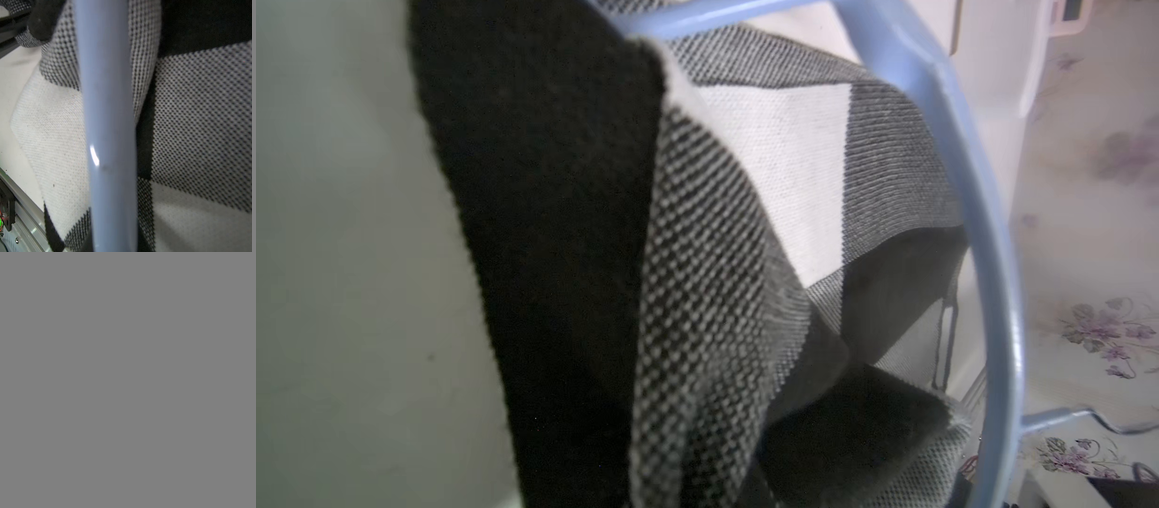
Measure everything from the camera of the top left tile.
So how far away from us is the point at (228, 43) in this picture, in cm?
5.9 cm.
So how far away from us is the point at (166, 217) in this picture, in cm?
8.0 cm.
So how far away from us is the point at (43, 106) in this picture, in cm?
7.5 cm.
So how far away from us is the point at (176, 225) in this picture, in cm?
7.9 cm.
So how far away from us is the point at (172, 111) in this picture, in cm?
7.2 cm.
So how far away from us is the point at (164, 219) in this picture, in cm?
8.0 cm.
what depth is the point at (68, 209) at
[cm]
It's about 7.4 cm away.
